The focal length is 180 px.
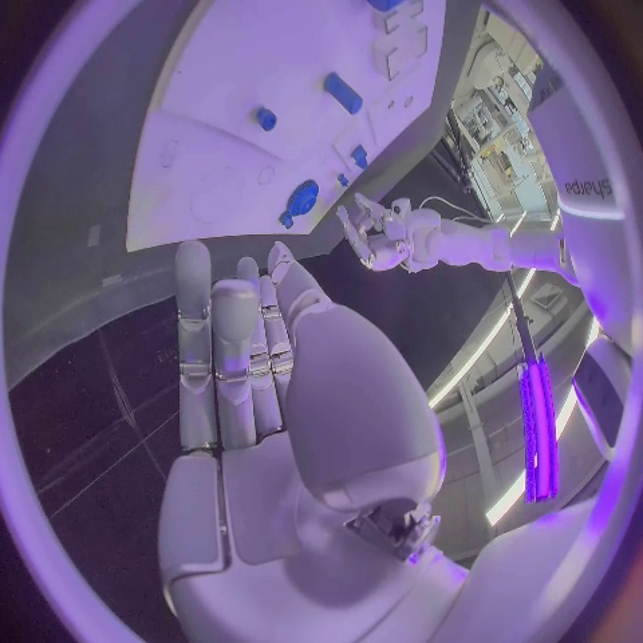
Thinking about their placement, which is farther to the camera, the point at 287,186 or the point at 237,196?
the point at 287,186

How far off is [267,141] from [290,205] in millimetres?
123

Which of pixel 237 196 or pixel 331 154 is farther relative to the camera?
pixel 331 154

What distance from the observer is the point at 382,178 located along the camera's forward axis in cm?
47.5

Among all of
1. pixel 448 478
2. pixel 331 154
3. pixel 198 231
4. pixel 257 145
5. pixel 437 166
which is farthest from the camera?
pixel 448 478

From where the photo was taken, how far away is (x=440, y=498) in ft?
5.152

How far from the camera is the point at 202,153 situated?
0.366ft

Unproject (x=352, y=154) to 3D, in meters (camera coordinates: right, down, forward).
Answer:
(0.064, -0.227, 0.254)

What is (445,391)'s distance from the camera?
5.830 feet

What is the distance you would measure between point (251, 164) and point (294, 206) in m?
0.118

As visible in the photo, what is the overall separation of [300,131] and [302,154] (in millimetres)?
35

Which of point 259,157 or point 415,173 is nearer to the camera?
point 259,157

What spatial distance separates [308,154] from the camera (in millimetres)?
206

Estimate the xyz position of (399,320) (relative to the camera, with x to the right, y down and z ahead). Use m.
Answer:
(0.469, -0.001, 0.937)

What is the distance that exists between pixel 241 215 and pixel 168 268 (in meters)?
0.115

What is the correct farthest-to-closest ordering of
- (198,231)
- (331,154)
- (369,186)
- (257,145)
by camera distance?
1. (369,186)
2. (331,154)
3. (198,231)
4. (257,145)

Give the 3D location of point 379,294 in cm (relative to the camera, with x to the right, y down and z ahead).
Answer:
(34.9, -11.6, 93.6)

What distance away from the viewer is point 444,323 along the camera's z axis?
0.865 m

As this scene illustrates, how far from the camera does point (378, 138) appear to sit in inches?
10.24

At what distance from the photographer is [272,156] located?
0.563 feet

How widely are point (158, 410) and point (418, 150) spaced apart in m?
1.170

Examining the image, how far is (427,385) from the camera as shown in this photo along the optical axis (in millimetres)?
996

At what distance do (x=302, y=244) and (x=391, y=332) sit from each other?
701 mm
